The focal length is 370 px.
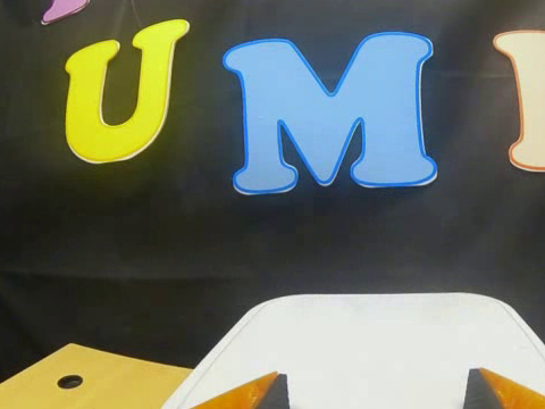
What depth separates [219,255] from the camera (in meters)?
0.598

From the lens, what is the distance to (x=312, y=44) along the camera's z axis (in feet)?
1.745

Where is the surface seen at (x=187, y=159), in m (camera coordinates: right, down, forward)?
(-0.145, -0.085, 0.597)

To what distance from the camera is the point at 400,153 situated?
0.512 m

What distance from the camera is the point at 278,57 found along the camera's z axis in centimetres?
54.6

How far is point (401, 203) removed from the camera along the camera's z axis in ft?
1.699

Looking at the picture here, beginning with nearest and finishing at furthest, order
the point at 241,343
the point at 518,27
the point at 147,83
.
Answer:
1. the point at 241,343
2. the point at 518,27
3. the point at 147,83

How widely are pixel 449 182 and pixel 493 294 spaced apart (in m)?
0.224

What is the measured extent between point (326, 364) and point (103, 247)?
58.4cm

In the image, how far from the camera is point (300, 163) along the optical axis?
0.553 meters

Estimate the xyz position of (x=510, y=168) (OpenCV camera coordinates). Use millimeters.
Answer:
(358, -71, 468)

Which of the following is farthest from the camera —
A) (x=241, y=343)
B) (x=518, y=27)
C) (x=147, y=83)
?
(x=147, y=83)

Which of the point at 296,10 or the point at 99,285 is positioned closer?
the point at 296,10

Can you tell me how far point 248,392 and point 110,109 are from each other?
64.2 centimetres

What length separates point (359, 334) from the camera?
0.717 feet

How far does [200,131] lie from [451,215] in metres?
0.430

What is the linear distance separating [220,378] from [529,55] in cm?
64.3

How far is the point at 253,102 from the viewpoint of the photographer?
0.561 meters

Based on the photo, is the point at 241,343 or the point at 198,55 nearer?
the point at 241,343

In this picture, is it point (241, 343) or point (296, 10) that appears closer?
point (241, 343)

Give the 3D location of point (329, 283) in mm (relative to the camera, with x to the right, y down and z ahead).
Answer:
(88, 141, 557)

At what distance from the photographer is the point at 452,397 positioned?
139mm

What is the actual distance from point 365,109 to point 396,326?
0.396m
